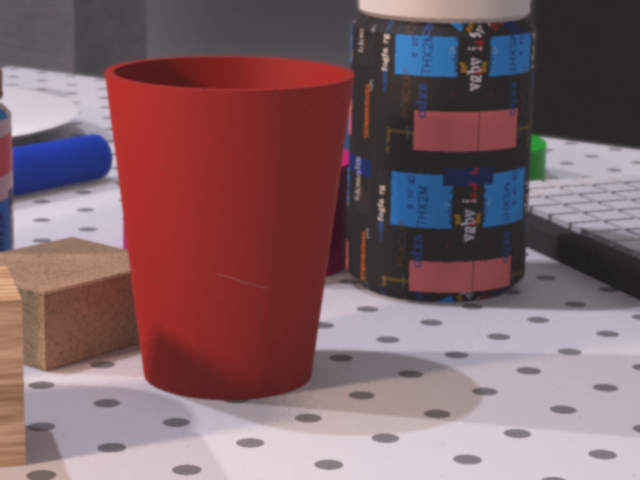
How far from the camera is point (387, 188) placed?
2.387 feet

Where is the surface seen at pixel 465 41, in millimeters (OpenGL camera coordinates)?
(59, 80, -706)

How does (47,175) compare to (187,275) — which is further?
(47,175)

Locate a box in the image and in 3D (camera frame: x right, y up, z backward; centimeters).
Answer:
[73, 300], at (-9.0, -2.2, -63.9)

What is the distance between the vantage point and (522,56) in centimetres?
72.3

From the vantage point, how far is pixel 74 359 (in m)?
0.644

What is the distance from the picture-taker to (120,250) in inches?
27.19

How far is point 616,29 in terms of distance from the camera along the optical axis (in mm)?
2106

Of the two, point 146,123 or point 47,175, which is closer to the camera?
point 146,123

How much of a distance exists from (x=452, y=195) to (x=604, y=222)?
0.128 metres

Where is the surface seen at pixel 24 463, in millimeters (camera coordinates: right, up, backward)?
(-91, -69, -542)

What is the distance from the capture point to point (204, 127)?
574 mm

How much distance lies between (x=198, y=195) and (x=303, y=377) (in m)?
0.083

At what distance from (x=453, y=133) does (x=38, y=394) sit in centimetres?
20.9

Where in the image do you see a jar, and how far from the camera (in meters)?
(440, 147), 0.716 meters

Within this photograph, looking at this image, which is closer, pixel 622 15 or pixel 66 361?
pixel 66 361

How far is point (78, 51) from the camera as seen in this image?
2.108 meters

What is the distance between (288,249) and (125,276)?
8.8 centimetres

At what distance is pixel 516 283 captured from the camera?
0.754m
